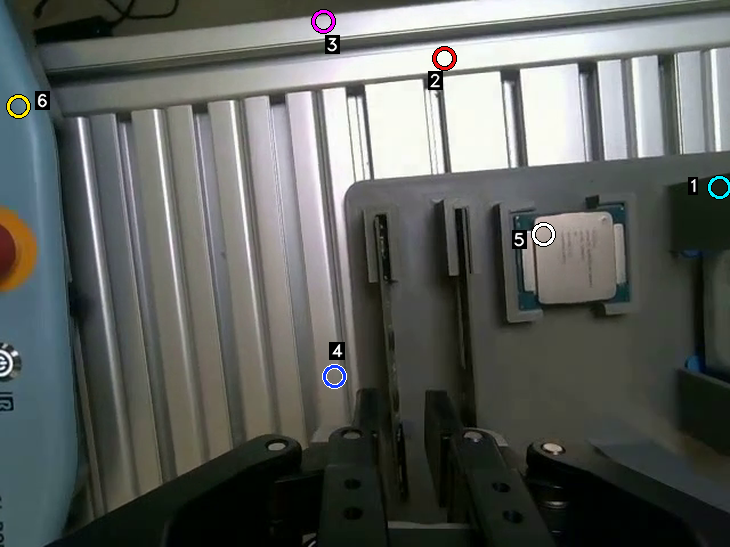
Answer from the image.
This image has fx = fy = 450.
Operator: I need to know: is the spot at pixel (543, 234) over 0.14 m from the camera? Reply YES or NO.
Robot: YES
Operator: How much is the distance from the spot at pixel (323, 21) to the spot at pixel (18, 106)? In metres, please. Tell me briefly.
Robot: That's roughly 0.145 m.
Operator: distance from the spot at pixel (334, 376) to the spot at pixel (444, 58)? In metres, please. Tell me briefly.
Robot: Best guess: 0.175 m.
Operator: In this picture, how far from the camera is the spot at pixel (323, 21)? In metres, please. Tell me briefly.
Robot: I'd estimate 0.228 m.
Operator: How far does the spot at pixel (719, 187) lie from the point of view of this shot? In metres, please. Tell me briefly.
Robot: 0.190 m from the camera.
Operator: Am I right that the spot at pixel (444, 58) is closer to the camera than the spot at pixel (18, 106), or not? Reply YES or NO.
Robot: NO
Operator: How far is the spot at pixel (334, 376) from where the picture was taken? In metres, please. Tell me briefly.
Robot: It's about 0.237 m away.
